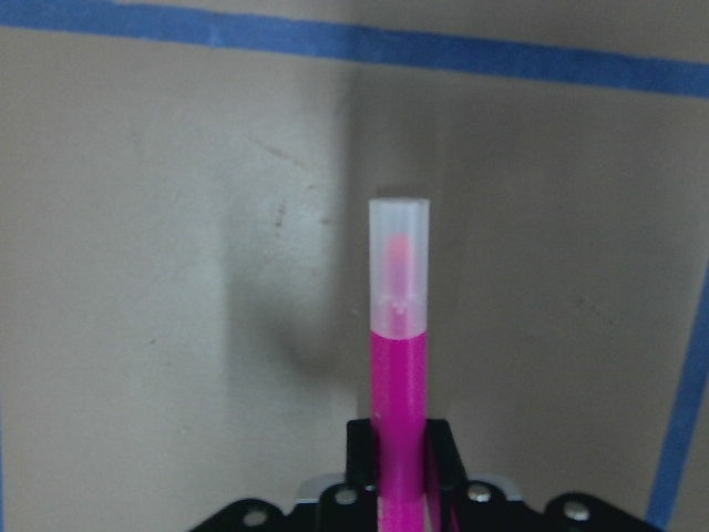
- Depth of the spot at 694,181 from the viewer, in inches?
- around 6.5 in
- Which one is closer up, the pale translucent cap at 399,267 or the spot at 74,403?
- the pale translucent cap at 399,267
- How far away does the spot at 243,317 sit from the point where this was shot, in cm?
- around 17.6 cm
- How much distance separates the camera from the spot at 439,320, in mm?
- around 175 mm
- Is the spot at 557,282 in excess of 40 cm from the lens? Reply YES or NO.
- NO
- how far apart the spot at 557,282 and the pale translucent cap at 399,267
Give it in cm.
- around 6.4 cm
